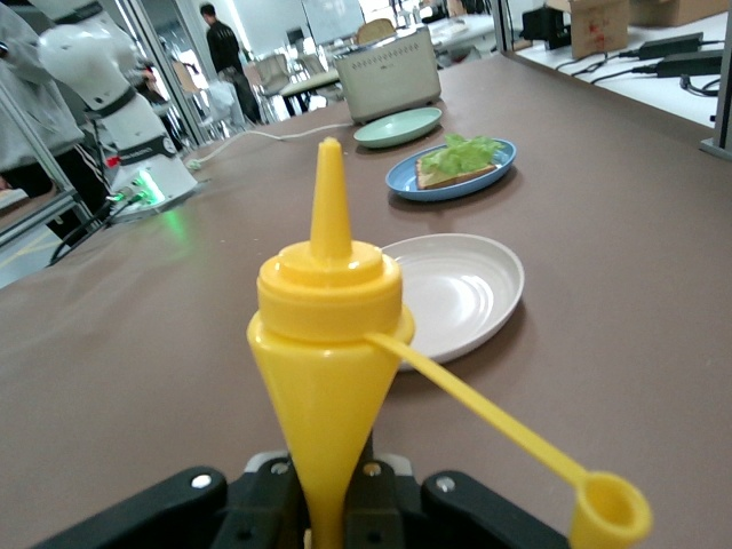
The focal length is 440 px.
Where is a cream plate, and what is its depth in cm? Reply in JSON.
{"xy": [463, 279], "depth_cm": 43.8}
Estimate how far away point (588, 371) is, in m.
0.312
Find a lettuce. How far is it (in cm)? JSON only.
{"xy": [463, 154], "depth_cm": 64.1}
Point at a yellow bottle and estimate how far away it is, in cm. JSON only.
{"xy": [328, 291], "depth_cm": 10.6}
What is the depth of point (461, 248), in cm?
46.8
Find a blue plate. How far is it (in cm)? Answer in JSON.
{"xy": [403, 176], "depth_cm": 71.1}
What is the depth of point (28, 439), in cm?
43.0
